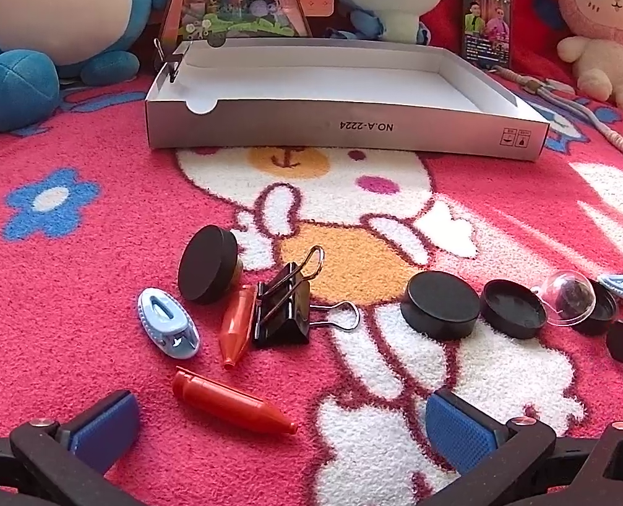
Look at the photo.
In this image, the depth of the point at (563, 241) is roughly 10 in.
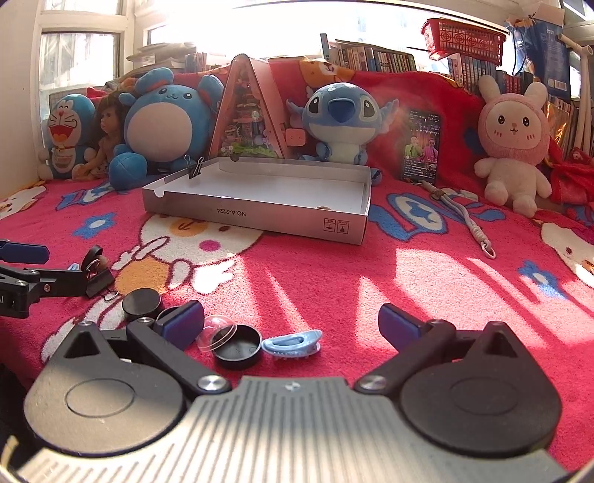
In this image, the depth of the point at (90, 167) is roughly 22 in.
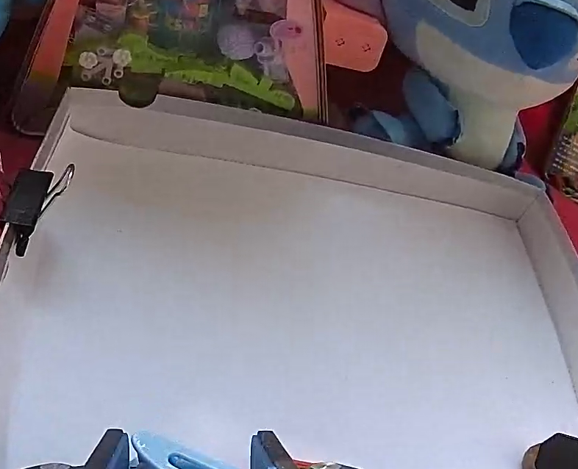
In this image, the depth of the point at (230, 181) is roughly 12 in.
